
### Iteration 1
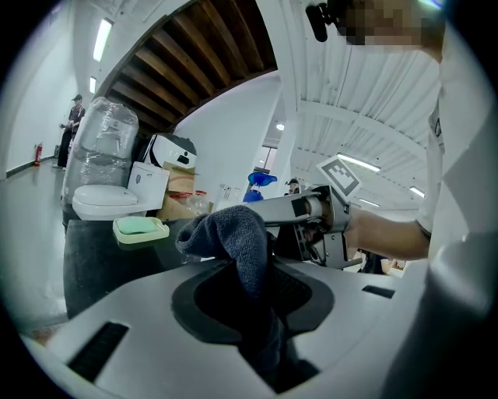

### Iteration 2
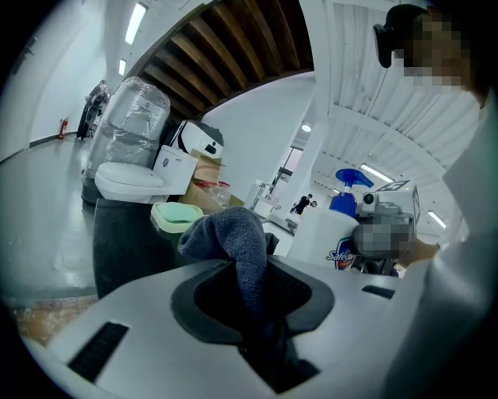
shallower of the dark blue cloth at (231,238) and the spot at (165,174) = The dark blue cloth at (231,238)
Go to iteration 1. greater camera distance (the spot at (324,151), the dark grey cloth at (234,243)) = The spot at (324,151)
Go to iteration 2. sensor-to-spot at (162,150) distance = 0.82 meters
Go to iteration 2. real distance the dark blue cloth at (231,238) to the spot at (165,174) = 0.96 meters
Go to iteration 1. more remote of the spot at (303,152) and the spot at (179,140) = The spot at (303,152)
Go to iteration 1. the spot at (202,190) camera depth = 1.39 meters
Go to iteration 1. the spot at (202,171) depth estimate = 1.42 meters
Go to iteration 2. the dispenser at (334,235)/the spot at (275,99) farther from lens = The spot at (275,99)
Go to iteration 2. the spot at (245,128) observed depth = 1.41 meters
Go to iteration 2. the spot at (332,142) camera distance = 2.39 meters
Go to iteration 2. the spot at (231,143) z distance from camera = 1.47 meters
